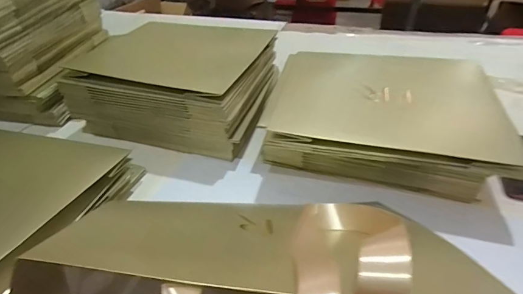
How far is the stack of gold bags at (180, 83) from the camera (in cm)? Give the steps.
Edges: (57, 80), (268, 95)
Physical size ~ 40.1 cm
Size in the image = sqrt((268 - 57)**2 + (95 - 80)**2) = 212 px
Focal length ~ 350 px
Depth = focal length * physical size / size in the image = 350 * 40.1 / 212 = 66.2 cm
